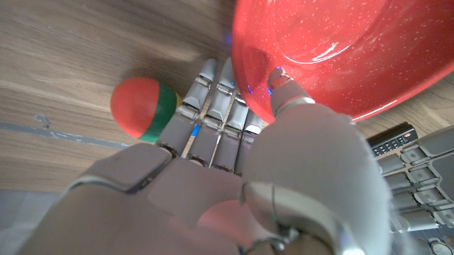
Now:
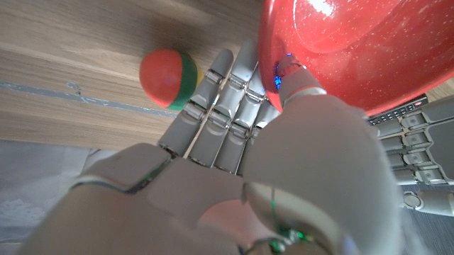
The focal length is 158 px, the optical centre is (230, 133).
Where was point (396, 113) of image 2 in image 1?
[388, 146]
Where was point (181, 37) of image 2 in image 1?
[162, 67]
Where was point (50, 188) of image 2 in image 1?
out of view
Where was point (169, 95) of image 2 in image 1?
[142, 124]
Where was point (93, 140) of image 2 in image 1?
[62, 183]
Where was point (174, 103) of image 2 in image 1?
[148, 132]
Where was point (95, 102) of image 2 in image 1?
[66, 137]
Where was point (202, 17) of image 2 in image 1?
[183, 47]
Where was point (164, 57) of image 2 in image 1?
[140, 84]
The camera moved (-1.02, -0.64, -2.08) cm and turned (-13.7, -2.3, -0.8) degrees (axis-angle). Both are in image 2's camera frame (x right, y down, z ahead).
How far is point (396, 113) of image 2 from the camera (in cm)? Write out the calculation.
Match in image 1: (388, 146)
Lens distortion: small
Without the rotation = (388, 146) rotated by (13.7, 2.3, 0.8) degrees = (403, 110)
Disparity in x = 403 - 396 = 7 px, too small to triangulate
Depth by eye ~ 27.5 cm
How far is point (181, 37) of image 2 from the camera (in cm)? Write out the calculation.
Match in image 1: (162, 67)
Lens distortion: small, but non-square pixels can throw off triangulation
Depth by eye ~ 16.0 cm
